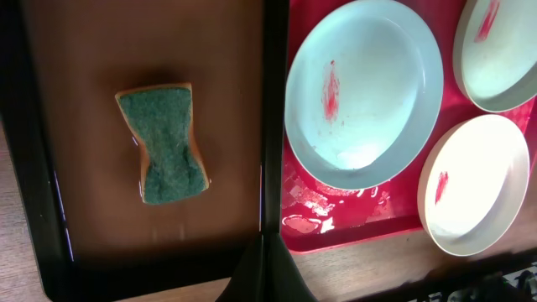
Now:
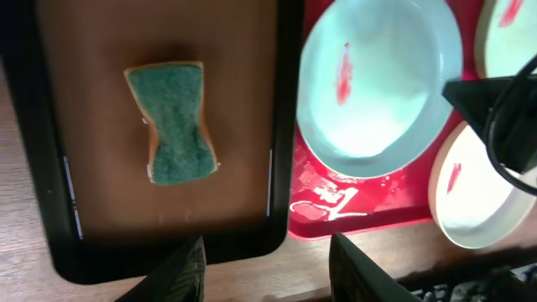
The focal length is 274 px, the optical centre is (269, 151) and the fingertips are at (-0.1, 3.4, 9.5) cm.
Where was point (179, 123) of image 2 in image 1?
[169, 144]
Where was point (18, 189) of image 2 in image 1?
[8, 213]
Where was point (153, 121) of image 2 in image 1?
[144, 142]
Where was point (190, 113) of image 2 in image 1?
[179, 134]
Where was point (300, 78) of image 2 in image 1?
[288, 95]
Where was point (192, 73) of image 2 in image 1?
[181, 95]
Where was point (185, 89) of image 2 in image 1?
[174, 111]
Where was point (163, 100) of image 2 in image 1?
[153, 122]
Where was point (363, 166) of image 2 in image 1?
[353, 178]
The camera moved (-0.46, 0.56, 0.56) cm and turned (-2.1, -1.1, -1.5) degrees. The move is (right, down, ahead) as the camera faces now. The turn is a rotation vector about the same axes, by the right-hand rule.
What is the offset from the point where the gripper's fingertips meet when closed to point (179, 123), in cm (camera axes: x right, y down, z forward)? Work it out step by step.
Same point in image 1: (169, 144)
Lens distortion: small
Without the rotation = (169, 144) rotated by (2.1, 1.1, 1.5) degrees = (175, 131)
Parallax in y = 131 - 123 = 8 px, too small to triangulate
Estimated depth ≈ 20.7 cm
Right of the camera = (x - centre x) * depth / focal length = (179 - 269) * 20.7 / 274 = -6.8 cm
Down from the camera = (y - centre y) * depth / focal length = (123 - 151) * 20.7 / 274 = -2.1 cm
From the fingertips = (right, down, depth) - fingertips = (-6.8, -2.1, 20.7) - (-0.1, 3.4, 9.5) = (-6.7, -5.5, 11.2) cm
Would the fingertips close on that exact spot? no
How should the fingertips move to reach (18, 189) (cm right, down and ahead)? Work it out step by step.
Same point in image 1: (8, 213)
Lens distortion: small
Without the rotation = (8, 213) rotated by (2.1, 1.1, 1.5) degrees = (18, 195)
Parallax in y = 195 - 189 = 6 px, too small to triangulate
Estimated depth ≈ 21.5 cm
Right of the camera ≈ -20.0 cm
Down from the camera ≈ 3.0 cm
From the fingertips = (right, down, depth) - fingertips = (-20.0, 3.0, 21.5) - (-0.1, 3.4, 9.5) = (-19.9, -0.4, 12.0) cm
Would the fingertips close on that exact spot? no
